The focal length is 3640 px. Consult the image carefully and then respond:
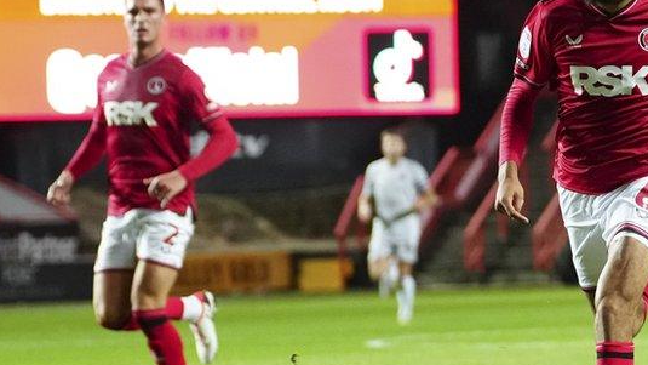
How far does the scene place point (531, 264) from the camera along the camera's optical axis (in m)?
51.5

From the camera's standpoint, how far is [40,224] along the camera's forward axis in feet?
158

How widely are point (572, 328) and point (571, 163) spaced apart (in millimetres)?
18536

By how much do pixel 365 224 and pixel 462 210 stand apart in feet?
17.2

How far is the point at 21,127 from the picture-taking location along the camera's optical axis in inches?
2437

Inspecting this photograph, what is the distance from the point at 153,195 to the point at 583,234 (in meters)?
4.30

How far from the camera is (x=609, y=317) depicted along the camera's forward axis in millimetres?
12639

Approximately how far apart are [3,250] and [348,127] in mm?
16677

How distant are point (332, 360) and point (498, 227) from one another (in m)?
25.2

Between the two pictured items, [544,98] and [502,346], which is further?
[544,98]

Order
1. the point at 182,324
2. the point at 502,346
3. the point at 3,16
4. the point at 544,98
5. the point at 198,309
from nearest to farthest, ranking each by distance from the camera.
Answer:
1. the point at 198,309
2. the point at 502,346
3. the point at 182,324
4. the point at 3,16
5. the point at 544,98

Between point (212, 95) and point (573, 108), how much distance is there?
30.2 m

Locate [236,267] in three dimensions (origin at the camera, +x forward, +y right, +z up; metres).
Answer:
(50.46, -1.21, -1.17)

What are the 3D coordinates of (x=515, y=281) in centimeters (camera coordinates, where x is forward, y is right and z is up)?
(5102, 268, -139)

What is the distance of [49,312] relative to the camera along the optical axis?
44.1 meters

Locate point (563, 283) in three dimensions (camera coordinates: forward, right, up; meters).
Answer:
(49.79, 3.28, -1.37)

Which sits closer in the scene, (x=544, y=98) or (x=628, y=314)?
(x=628, y=314)

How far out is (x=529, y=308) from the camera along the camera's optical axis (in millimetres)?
39336

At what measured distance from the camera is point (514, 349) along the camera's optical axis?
1100 inches

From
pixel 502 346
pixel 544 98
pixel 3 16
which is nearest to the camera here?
pixel 502 346

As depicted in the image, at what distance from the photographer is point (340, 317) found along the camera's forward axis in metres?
38.9

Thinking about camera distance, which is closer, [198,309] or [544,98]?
[198,309]

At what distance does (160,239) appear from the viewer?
730 inches
